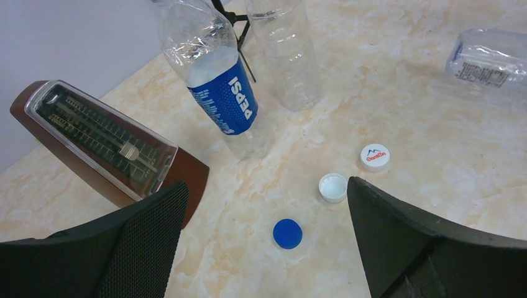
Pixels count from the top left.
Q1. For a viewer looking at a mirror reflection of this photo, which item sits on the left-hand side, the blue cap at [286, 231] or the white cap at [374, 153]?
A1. The white cap.

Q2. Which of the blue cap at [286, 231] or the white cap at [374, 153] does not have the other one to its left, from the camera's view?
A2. The blue cap.

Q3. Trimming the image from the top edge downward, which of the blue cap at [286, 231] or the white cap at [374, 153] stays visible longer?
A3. The blue cap.

